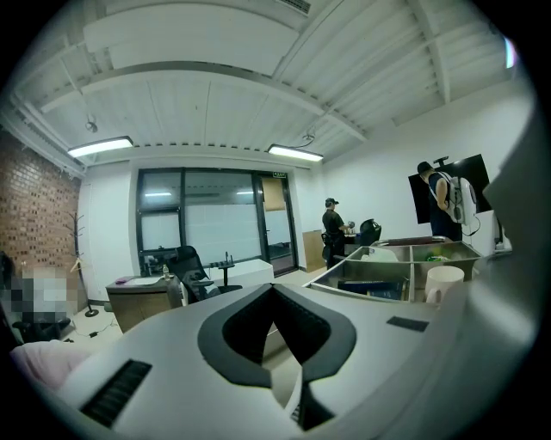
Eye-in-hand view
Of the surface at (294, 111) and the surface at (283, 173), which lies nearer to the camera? The surface at (294, 111).
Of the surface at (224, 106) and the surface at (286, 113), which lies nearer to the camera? The surface at (224, 106).
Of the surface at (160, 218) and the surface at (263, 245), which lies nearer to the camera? The surface at (160, 218).
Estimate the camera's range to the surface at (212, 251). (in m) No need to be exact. 2.5 metres.
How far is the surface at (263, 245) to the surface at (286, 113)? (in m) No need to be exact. 2.7 metres.
